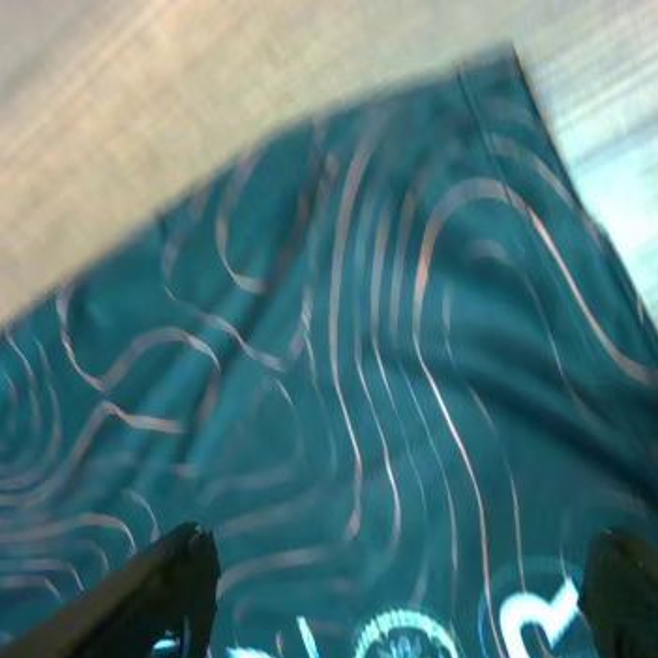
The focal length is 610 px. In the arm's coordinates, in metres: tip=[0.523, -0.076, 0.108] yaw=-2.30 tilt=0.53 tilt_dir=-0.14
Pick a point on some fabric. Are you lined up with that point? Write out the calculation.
Fabric: at (353, 375)
Where the gripper would land: (507, 442)
Error right in the picture ≈ -0.056 m
Error up in the picture ≈ 0.021 m
Picture right, in the arm's axes = (cos(yaw), sin(yaw)) = (cos(-2.30), sin(-2.30)) = (-0.666, -0.746)
Picture up, in the arm's axes = (-sin(yaw), cos(yaw)) = (0.746, -0.666)
Move = error right × picture right + error up × picture up = -0.056 × (-0.666, -0.746) + 0.021 × (0.746, -0.666) = (0.053, 0.028) m
New position = tip + move = (0.523, -0.076) + (0.053, 0.028) = (0.576, -0.048) m
Distance to move = √(0.053² + 0.028²) = 0.060 m
Lined up (within 0.02 m)? 0.060 ≥ 0.02, so no
